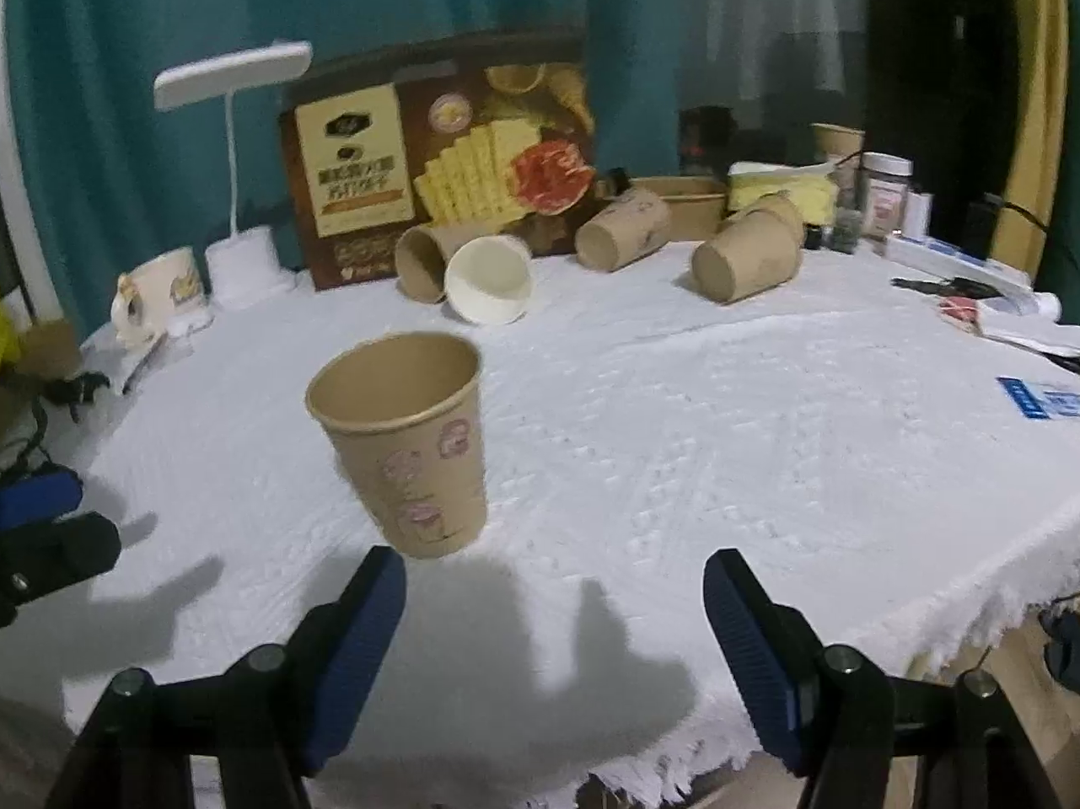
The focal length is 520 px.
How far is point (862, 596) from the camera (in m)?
0.185
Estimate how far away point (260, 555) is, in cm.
23.0
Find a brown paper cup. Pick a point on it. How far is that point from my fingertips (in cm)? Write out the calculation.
Where the fingertips would meet: pixel (555, 559), depth ≈ 12.9 cm
Brown paper cup: pixel (391, 378), depth ≈ 23.2 cm
Ahead = object depth − fingertip depth = 23.2 − 12.9 = 10.3 cm
Right of the fingertips ≈ -7.5 cm
Down from the fingertips ≈ -5.4 cm
Total distance = √(ahead² + right² + down²) = √(10.3² + (-7.5)² + (-5.4)²) = 13.8 cm
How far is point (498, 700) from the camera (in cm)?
17.0
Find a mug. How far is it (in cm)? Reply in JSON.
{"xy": [162, 294], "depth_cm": 47.5}
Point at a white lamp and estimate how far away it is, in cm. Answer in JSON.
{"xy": [246, 271], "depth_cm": 53.4}
